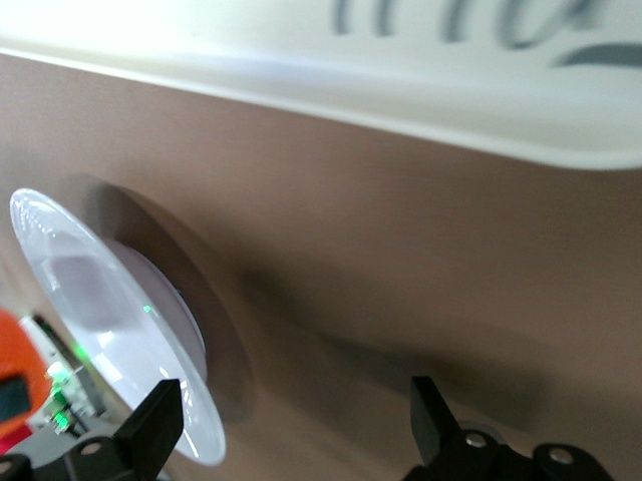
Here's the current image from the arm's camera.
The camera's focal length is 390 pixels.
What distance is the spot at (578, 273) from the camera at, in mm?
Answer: 96 mm
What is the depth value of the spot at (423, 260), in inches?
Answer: 4.8 in
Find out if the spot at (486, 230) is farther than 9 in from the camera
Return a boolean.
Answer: False
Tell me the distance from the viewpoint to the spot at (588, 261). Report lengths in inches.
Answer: 3.7 in
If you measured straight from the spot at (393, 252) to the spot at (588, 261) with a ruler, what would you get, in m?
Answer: 0.054 m
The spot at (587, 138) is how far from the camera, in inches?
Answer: 3.0 in
